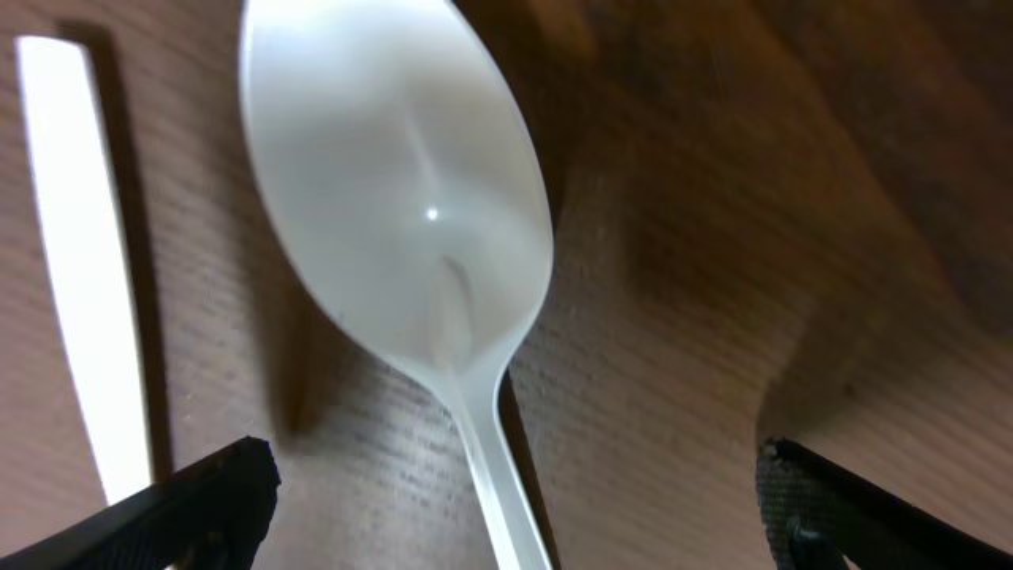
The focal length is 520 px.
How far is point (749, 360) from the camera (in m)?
0.093
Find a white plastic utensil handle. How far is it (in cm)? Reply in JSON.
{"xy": [68, 152], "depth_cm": 7.5}
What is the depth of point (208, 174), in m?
0.079
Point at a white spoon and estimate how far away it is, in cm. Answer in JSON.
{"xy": [399, 176], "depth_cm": 7.5}
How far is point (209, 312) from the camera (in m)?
0.089
